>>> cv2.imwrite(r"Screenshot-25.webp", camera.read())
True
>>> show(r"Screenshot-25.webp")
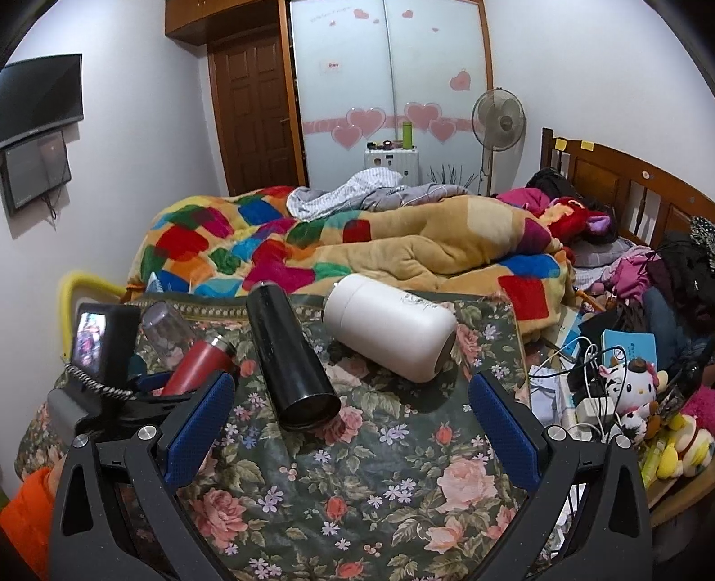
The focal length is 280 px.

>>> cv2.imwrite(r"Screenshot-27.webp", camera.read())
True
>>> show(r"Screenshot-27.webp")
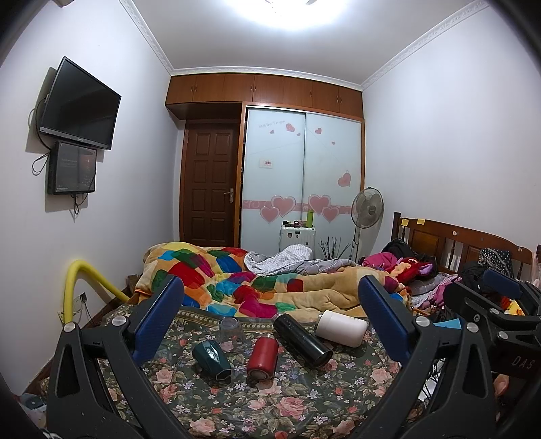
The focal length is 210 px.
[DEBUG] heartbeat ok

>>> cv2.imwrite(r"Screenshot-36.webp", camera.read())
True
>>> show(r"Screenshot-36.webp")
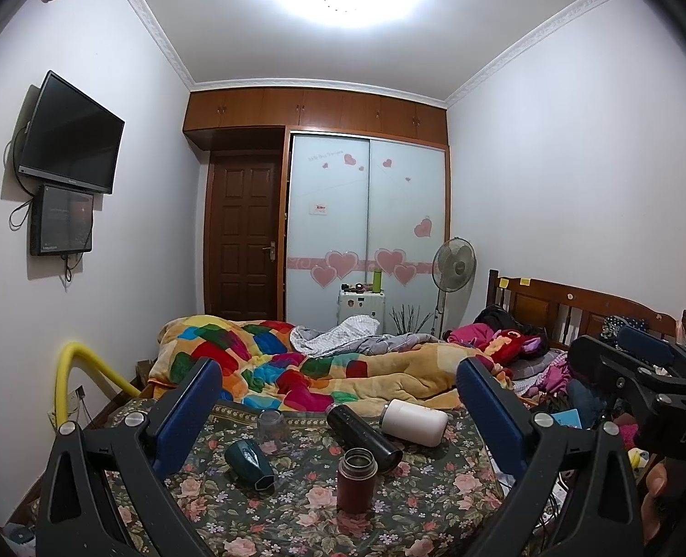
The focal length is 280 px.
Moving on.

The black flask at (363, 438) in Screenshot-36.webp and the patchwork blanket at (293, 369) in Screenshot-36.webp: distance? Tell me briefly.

Roughly 52.8 cm.

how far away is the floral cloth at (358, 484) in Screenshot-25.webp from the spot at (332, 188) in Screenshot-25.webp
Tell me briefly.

It's about 206.7 cm.

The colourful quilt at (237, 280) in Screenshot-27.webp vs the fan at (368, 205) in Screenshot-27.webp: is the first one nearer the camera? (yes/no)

Yes.

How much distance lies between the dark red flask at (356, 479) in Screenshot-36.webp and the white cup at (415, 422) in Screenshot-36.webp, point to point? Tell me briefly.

roughly 22.1 cm

